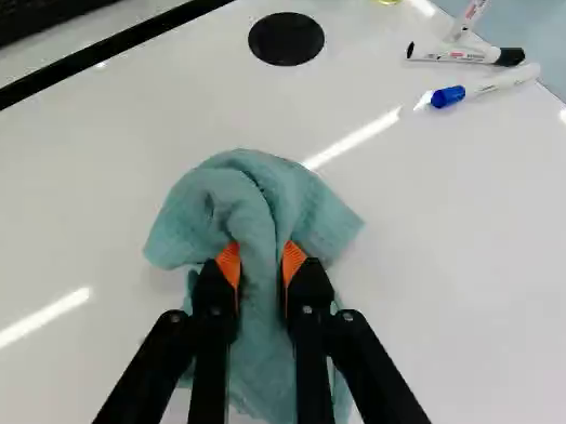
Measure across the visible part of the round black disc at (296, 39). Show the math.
True size ≈ 9.0 cm
Opposite edges: (248, 39), (324, 39)
Apparent size = 324 − 248 = 76 px
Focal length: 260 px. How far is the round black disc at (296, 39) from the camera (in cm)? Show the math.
Distance = focal length × true size ÷ apparent size = 260 × 9.0 ÷ 76 = 30.8 cm
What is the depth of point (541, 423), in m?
0.171
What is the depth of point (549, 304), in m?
0.197
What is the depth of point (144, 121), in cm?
27.2
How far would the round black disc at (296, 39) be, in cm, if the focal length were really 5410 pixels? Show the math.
Distance = focal length × true size ÷ apparent size = 5410 × 9.0 ÷ 76 = 640.7 cm
